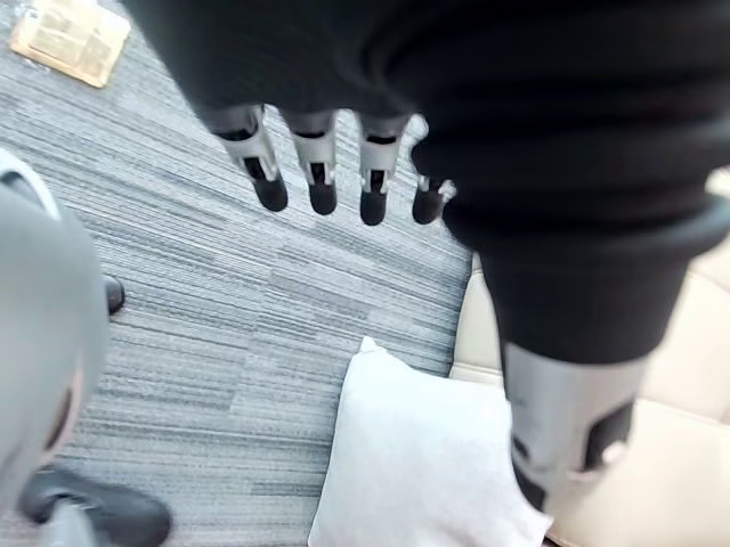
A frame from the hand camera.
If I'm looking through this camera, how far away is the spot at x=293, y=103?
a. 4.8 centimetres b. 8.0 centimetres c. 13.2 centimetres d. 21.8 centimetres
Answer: b. 8.0 centimetres
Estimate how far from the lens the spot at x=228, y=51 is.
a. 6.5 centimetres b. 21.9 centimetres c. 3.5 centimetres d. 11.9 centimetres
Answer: a. 6.5 centimetres
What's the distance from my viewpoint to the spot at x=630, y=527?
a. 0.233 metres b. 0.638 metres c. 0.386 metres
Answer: c. 0.386 metres
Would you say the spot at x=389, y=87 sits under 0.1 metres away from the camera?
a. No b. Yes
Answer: b. Yes
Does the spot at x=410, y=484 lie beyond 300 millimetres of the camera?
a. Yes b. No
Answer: a. Yes
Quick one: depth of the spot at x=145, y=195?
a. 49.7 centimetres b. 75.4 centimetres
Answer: a. 49.7 centimetres
